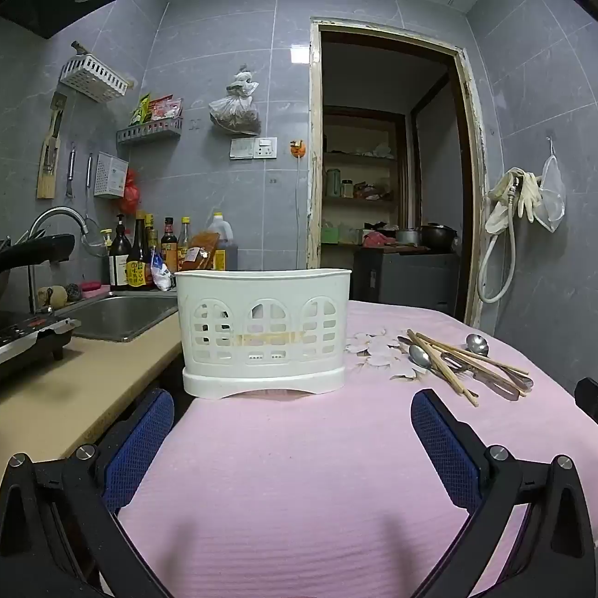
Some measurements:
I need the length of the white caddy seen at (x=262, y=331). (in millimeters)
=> 173 mm.
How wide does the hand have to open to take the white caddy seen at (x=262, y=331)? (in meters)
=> 0.118 m.
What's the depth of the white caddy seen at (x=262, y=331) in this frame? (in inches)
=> 10.6 in.
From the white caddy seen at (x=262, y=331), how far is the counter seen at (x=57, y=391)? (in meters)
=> 0.254 m.
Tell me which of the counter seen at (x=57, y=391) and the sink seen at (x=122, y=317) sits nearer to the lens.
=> The counter.
